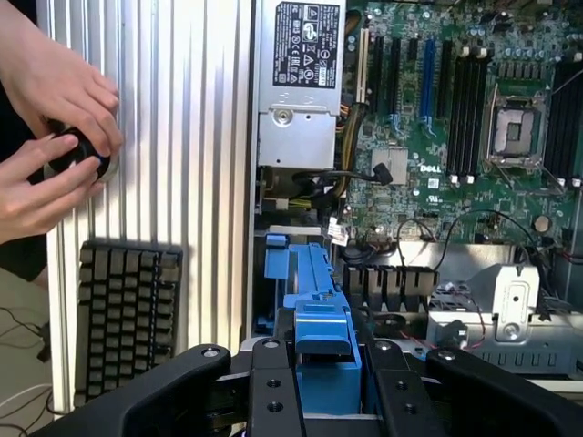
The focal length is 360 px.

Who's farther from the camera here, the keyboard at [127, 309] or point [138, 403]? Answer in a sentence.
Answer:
As for the keyboard at [127, 309] and point [138, 403], the farther away is the keyboard at [127, 309].
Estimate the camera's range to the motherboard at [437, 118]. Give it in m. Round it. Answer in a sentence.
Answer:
Looking through the camera, the motherboard at [437, 118] is about 0.44 m away.
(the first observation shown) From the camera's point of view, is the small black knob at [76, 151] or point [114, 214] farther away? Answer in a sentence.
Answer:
Of the two, point [114, 214] and the small black knob at [76, 151], the farther is point [114, 214].
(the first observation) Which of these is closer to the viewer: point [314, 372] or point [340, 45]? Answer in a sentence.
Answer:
Of point [314, 372] and point [340, 45], nearest the camera position is point [314, 372].
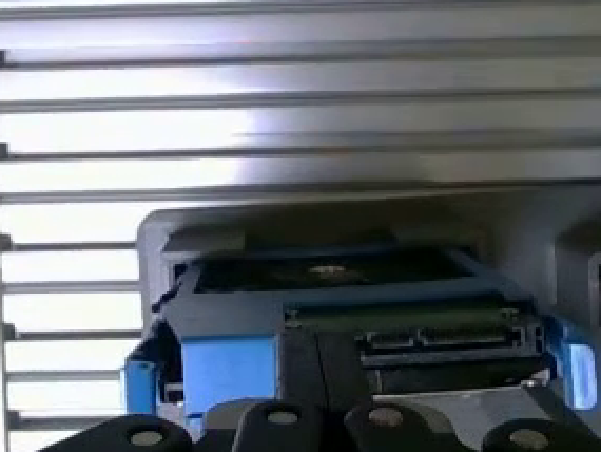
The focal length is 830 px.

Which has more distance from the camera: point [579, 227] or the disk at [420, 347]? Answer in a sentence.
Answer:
For the disk at [420, 347] versus point [579, 227], the deeper object is point [579, 227].
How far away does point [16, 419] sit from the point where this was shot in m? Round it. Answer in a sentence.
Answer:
The camera's distance to point [16, 419] comes out to 0.38 m.
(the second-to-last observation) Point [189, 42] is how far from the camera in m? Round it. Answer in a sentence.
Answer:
The distance from the camera to point [189, 42] is 0.44 m.
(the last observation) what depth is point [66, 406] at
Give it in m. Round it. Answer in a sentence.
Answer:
The image puts point [66, 406] at a depth of 0.37 m.
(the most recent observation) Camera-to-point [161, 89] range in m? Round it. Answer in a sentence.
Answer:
Looking through the camera, point [161, 89] is about 0.35 m away.
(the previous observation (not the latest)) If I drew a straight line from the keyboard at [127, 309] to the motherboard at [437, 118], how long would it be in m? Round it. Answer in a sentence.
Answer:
distance from the keyboard at [127, 309] to the motherboard at [437, 118] is roughly 0.45 m
